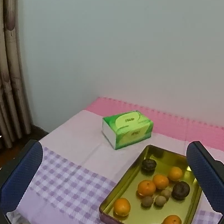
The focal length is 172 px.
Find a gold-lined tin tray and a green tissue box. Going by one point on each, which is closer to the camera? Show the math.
Gold-lined tin tray: at (192, 214), depth: about 25.6 cm
Green tissue box: at (128, 129), depth: about 48.5 cm
Comparison: 25.6 < 48.5
Closer to the camera: gold-lined tin tray
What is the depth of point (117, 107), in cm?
71.5
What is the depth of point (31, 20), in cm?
86.5
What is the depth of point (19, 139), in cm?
115.2
